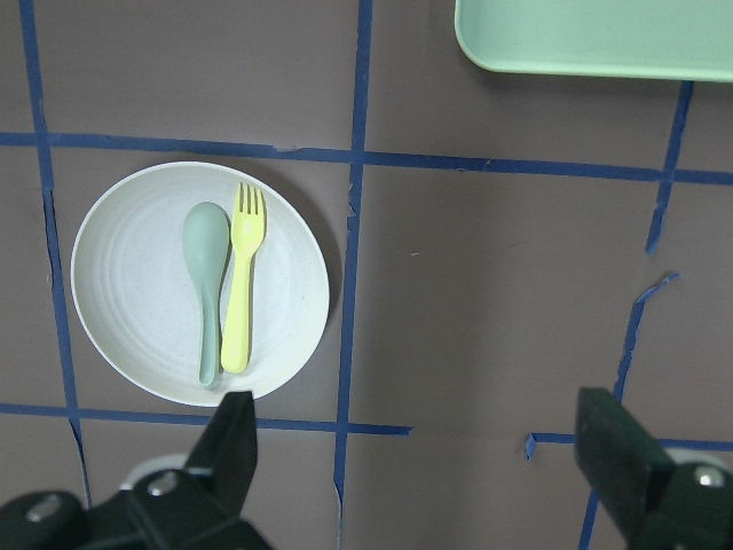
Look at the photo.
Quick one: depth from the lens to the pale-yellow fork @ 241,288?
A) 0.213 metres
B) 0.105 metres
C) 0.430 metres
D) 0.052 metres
C
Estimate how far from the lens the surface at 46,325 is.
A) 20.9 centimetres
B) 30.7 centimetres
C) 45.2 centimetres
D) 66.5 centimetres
C
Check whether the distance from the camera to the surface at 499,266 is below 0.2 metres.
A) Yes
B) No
B
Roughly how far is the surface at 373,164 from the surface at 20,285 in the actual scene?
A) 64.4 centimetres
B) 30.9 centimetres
B
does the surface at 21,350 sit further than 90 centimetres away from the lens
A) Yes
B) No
B
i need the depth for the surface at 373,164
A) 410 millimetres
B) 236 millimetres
A
